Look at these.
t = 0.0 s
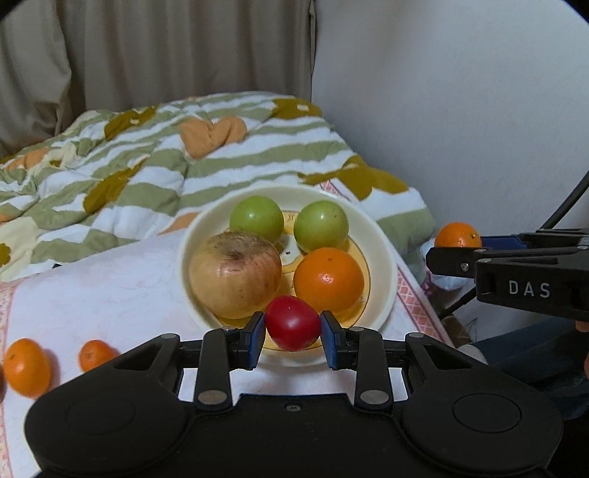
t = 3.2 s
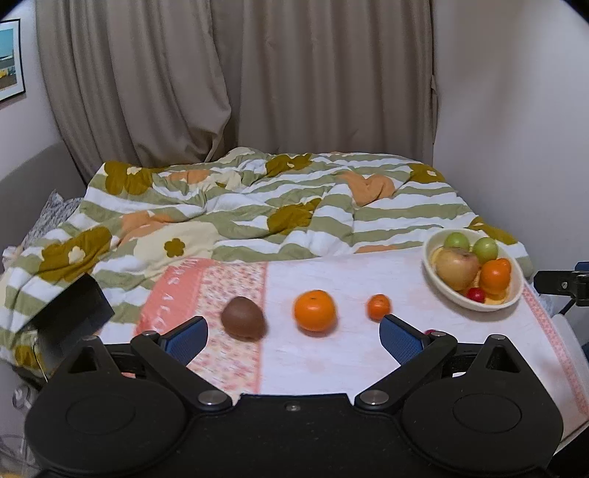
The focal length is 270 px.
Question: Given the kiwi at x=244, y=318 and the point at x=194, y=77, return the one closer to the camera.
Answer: the kiwi at x=244, y=318

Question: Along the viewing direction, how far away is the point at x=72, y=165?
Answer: 117.1 cm

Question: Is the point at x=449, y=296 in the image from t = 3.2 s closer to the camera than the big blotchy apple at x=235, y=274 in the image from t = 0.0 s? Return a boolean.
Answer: false

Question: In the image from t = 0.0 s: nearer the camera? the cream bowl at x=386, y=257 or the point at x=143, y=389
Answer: the point at x=143, y=389

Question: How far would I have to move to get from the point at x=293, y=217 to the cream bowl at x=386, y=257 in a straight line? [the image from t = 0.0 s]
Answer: 11.2 cm

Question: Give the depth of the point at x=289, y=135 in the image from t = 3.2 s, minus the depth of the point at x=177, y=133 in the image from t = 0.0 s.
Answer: 72.4 cm

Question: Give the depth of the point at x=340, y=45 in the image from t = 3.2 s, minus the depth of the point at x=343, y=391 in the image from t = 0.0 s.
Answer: 85.6 cm

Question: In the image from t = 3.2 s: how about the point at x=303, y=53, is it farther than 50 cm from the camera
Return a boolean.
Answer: true

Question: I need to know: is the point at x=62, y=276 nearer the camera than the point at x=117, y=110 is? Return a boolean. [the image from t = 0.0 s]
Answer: true

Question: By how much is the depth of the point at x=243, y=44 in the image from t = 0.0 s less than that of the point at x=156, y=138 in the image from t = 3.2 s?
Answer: 23.4 cm

